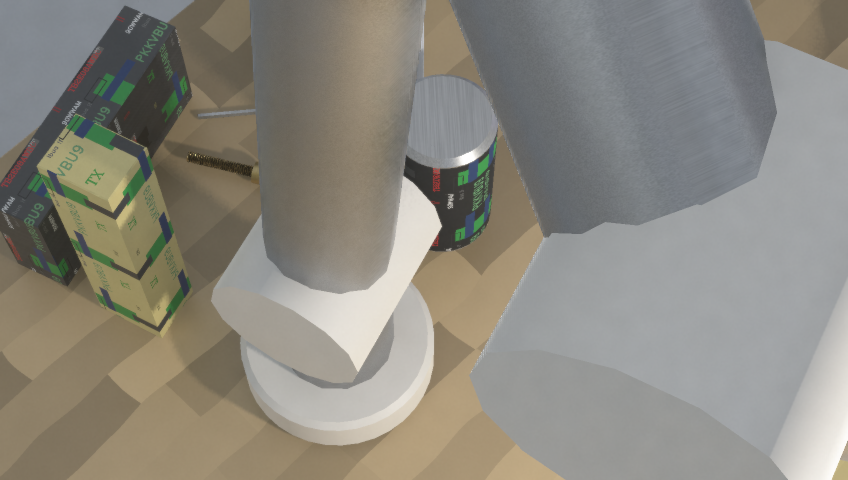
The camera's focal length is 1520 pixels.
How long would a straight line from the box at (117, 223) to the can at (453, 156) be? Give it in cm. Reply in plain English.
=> That's roughly 20.2 centimetres.
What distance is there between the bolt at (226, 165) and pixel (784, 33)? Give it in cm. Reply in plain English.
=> The distance is about 40.9 centimetres.
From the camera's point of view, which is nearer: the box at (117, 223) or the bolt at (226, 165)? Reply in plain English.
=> That's the box.
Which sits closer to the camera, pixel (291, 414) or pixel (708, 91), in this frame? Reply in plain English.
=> Pixel (708, 91) is the nearer one.
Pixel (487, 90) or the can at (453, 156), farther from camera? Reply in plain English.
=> The farther one is the can at (453, 156).
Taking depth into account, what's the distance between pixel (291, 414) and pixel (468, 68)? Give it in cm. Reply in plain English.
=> Looks like 29.6 centimetres.
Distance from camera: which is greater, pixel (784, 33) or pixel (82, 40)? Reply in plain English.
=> It's pixel (82, 40).
